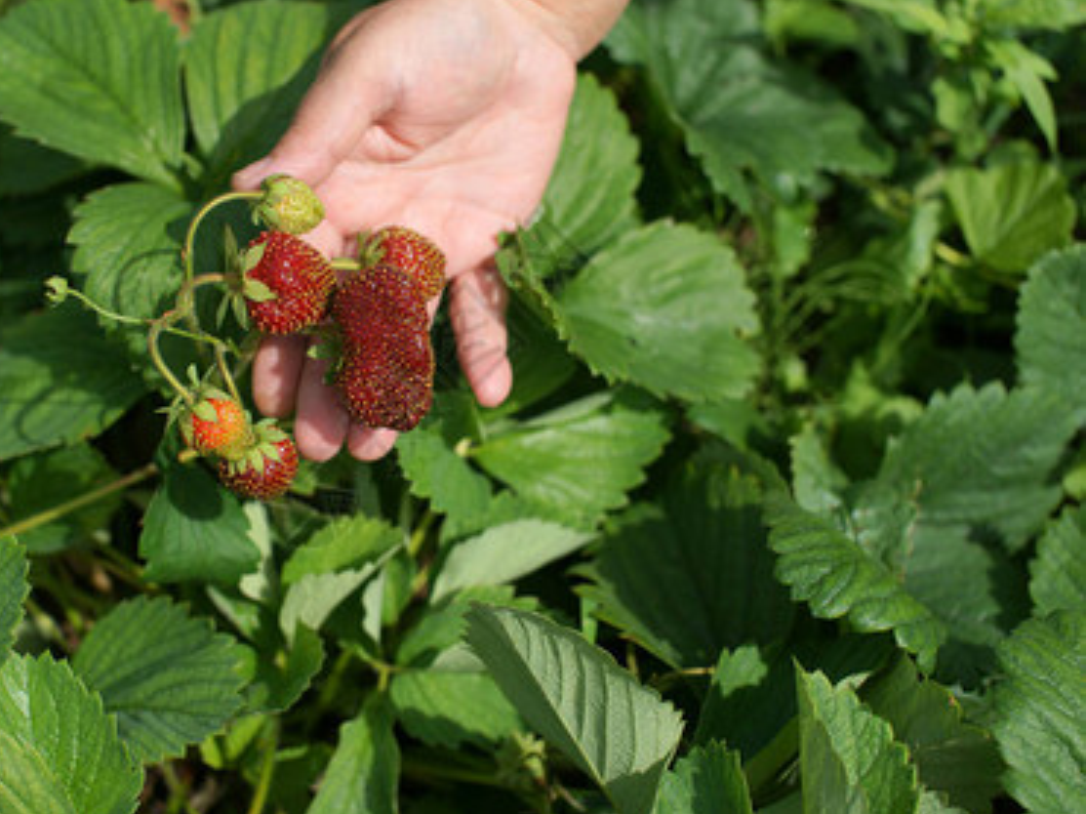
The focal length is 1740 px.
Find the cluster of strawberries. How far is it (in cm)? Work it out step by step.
Pixel: (338, 317)
Edges: (238, 493), (390, 226)
Size in the image = sqrt((390 - 238)**2 + (493 - 226)**2) = 307 px
Real size ~ 9.4 cm
Distance = focal length * real size / size in the image = 1740 * 9.4 / 307 = 53.3 cm
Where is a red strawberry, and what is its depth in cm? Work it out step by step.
Pixel: (384, 349)
Edges: (376, 267), (393, 428)
Size in the image = sqrt((393 - 376)**2 + (428 - 267)**2) = 162 px
Real size ~ 5.0 cm
Distance = focal length * real size / size in the image = 1740 * 5.0 / 162 = 53.7 cm
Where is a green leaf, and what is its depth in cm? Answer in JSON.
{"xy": [89, 80], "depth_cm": 65.2}
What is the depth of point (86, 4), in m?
0.657
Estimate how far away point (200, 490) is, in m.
0.592
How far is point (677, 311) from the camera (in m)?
0.657
